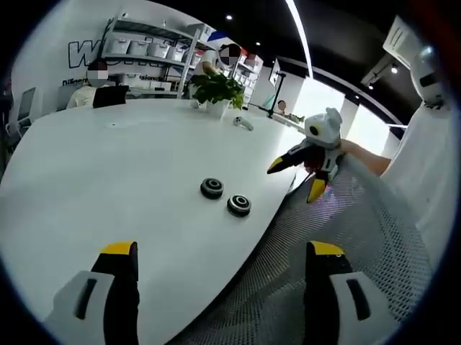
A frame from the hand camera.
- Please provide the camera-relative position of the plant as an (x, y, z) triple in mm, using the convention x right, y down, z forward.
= [-59, -518, 804]
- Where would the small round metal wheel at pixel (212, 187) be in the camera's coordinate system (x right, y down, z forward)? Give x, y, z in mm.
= [-28, 23, 279]
